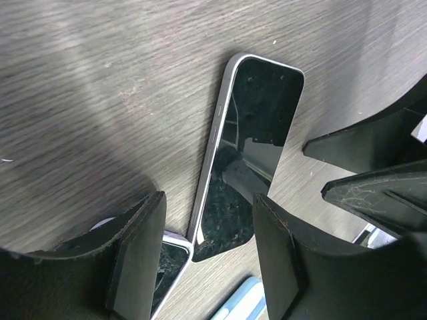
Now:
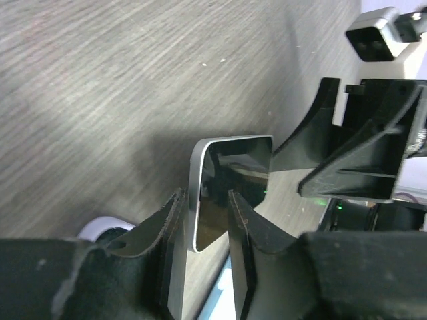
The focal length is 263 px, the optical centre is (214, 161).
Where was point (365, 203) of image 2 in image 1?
hidden
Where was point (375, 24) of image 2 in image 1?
out of view
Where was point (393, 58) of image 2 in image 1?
out of view
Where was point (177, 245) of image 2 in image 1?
on the gripper
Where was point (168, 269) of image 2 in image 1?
on the gripper
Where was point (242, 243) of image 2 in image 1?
on the gripper
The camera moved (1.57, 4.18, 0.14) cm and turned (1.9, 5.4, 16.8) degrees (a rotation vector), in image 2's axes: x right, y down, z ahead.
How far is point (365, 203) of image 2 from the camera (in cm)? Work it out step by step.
In image 1: hidden, so can't triangulate
Depth by eye: about 52.0 cm
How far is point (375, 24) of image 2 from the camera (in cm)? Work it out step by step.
In image 1: out of view, so can't triangulate
Depth by eye: about 22.4 cm
